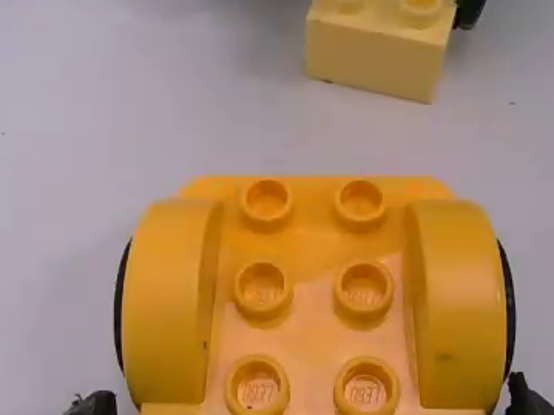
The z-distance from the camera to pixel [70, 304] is 5 inches.
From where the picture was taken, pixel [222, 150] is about 5 inches away.
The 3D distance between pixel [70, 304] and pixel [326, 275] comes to 2 inches.
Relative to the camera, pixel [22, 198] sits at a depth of 5 inches.
